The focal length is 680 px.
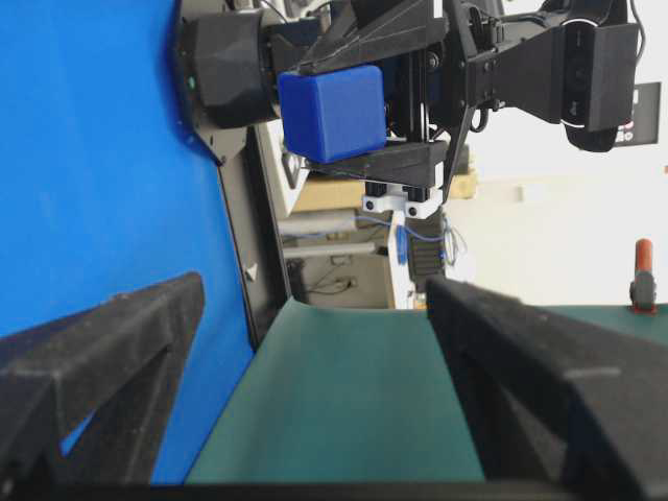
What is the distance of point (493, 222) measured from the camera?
3072 millimetres

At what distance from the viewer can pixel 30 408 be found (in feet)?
0.261

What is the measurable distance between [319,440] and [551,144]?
97.40 inches

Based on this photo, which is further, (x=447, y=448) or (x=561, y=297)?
(x=561, y=297)

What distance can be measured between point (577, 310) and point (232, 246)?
0.445 metres

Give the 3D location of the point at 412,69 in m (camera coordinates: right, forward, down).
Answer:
(0.046, 0.382, -0.107)

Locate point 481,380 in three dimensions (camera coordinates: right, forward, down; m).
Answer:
(0.029, 0.130, 0.023)

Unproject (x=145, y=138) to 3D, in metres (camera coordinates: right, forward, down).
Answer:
(-0.173, 0.634, -0.113)

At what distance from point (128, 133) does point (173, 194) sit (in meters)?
0.092

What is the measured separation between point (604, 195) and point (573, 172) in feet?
0.562

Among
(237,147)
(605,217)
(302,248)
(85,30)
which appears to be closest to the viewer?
(85,30)

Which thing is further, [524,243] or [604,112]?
[524,243]

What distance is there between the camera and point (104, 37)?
572 millimetres

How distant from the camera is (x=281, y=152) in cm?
116.5

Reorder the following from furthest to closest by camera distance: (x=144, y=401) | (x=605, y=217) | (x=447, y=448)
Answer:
1. (x=605, y=217)
2. (x=447, y=448)
3. (x=144, y=401)

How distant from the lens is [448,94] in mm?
399

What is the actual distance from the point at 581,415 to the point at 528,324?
29mm

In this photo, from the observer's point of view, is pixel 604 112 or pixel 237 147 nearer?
pixel 604 112

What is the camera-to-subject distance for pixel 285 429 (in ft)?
2.430

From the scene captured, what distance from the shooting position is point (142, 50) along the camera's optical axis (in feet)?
2.075

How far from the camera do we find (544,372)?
9.4 centimetres

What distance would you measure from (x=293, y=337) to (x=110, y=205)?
1.304ft

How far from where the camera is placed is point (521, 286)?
3.127 meters
